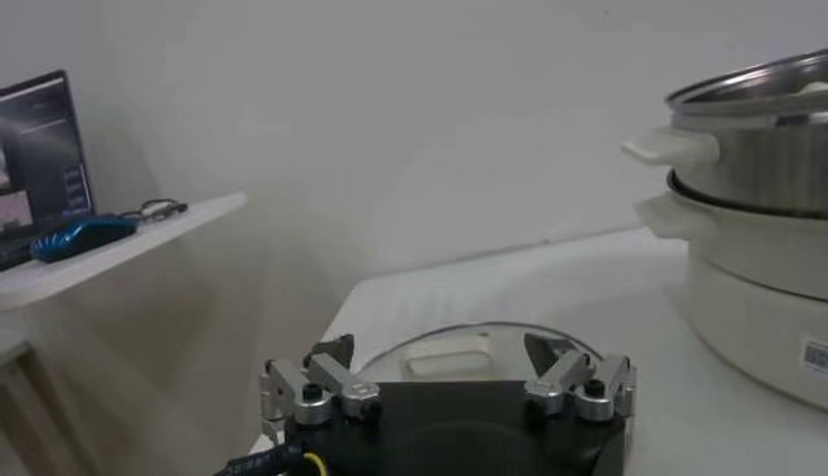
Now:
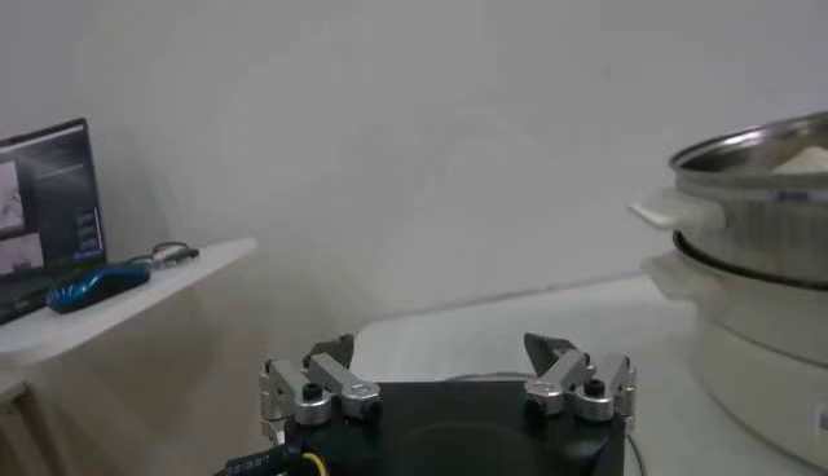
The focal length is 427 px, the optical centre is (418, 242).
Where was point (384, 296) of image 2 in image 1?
[378, 253]
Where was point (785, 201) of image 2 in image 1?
[784, 126]
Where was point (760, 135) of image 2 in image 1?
[762, 73]
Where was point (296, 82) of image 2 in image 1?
[283, 30]
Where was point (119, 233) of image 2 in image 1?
[109, 192]
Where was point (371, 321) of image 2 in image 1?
[364, 279]
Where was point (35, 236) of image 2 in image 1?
[22, 194]
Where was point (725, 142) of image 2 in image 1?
[725, 82]
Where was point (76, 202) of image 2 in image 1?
[62, 159]
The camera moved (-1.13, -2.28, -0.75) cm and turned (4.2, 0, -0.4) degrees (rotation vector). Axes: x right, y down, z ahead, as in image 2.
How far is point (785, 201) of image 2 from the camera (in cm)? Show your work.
In image 1: (784, 126)
Lens distortion: small
Corrected for the turn = (784, 126) rotated by (-4.2, 0, 0.4) degrees = (779, 162)
Shift in y = 162 − 201 = -39 px
Pixels from centre = 162 − 242 = -80 px
Depth = (focal length × move down − pixels from centre × move ahead) / shift = (427 × (-2.28) − (-80) × (-0.75)) / (-39) = (-973.56 − 60) / (-39) = -1033.56 / (-39) = 26.5 cm
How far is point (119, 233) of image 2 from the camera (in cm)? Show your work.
In image 1: (109, 192)
Lens distortion: small
Corrected for the turn = (109, 192) rotated by (-4.2, 0, 0.4) degrees = (111, 221)
Shift in y = 221 − 233 = -12 px
Pixels from centre = 221 − 242 = -21 px
Depth = (focal length × move down − pixels from centre × move ahead) / shift = (427 × (-2.28) − (-21) × (-0.75)) / (-12) = (-973.56 − 15.75) / (-12) = -989.31 / (-12) = 82.4 cm
